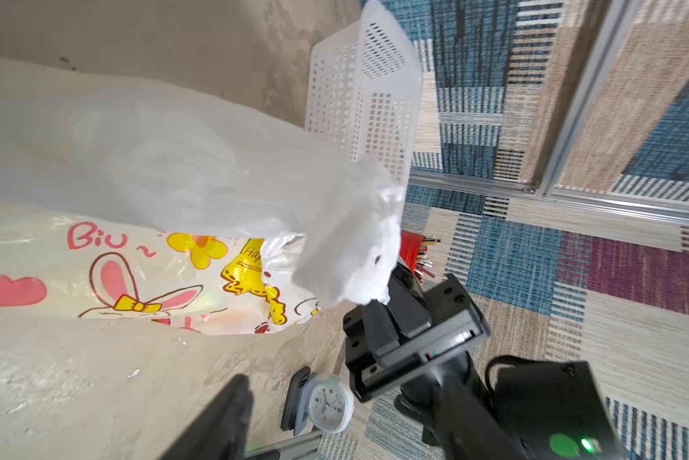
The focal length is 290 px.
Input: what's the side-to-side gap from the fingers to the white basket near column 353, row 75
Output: Right: 0.8 centimeters.
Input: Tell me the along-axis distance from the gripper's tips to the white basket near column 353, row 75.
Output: Approximately 32.8 centimeters.
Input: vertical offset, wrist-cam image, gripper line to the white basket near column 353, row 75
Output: Up: 8.3 centimeters.
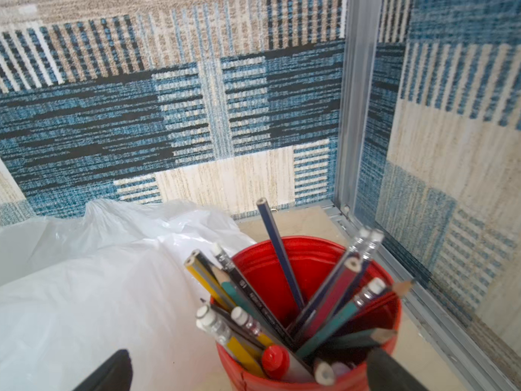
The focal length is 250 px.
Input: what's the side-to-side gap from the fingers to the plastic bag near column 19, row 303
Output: Left: 14.1 centimeters.
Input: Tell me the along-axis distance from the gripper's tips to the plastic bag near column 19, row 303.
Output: Approximately 5.4 centimeters.
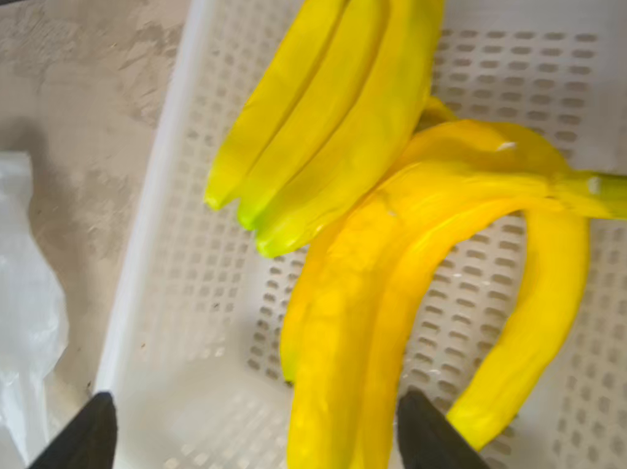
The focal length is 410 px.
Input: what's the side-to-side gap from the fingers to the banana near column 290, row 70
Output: Right: 1.9 centimeters.
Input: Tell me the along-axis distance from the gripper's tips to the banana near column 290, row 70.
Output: Approximately 20.9 centimeters.
